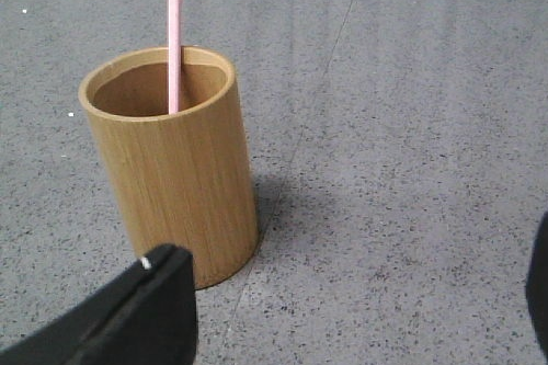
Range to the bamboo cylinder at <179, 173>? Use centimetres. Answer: About 28.8 centimetres.
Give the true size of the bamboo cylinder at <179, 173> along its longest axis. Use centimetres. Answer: About 15.0 centimetres.
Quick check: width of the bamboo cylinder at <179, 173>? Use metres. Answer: About 0.076 metres.
